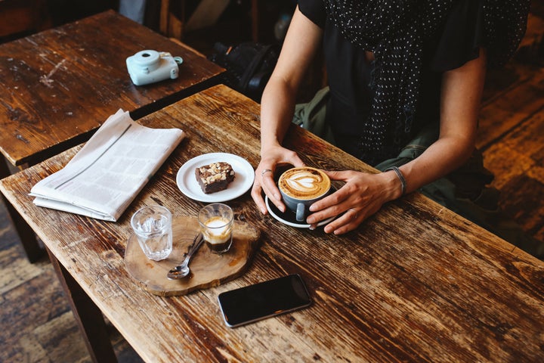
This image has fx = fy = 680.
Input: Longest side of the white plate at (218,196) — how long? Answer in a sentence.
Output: I'd put the white plate at (218,196) at 0.14 meters.
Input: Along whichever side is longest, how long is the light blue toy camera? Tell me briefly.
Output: Looks like 0.13 meters.
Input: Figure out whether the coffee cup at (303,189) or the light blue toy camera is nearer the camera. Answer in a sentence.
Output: The coffee cup sits closer.
